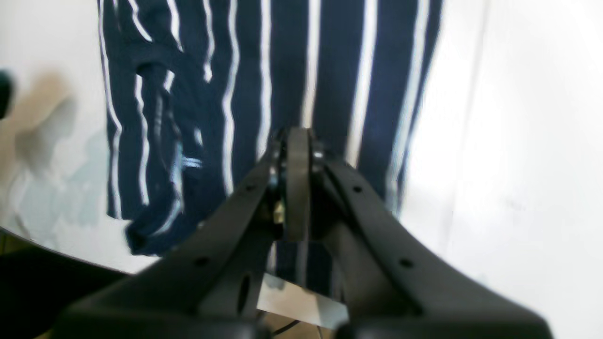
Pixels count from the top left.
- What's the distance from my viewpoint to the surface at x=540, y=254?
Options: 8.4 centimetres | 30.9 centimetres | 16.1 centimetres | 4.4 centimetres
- 16.1 centimetres
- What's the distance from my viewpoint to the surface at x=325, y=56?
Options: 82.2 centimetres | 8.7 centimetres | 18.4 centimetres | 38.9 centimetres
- 18.4 centimetres
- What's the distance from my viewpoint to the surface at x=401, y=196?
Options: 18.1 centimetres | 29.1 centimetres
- 18.1 centimetres
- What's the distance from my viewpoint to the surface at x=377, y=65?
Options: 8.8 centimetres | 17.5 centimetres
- 17.5 centimetres
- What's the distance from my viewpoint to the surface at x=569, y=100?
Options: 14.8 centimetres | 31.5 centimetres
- 14.8 centimetres
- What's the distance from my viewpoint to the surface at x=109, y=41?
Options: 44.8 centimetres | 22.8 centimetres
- 22.8 centimetres
